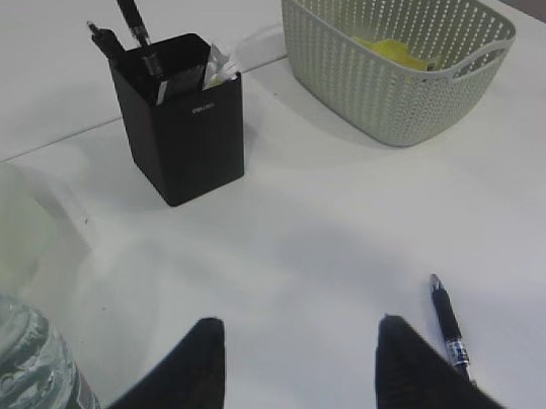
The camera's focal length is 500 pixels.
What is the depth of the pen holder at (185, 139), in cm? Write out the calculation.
Physical size ≈ 12.5 cm
Opposite edges: (166, 40), (206, 191)
Size in pixels = √((206 - 166)² + (191 - 40)²) = 156 px
Depth = focal length × physical size / size in pixels = 500 × 12.5 / 156 = 40.1 cm
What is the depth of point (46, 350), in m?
0.211
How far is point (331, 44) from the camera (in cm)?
45.4
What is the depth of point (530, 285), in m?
0.384
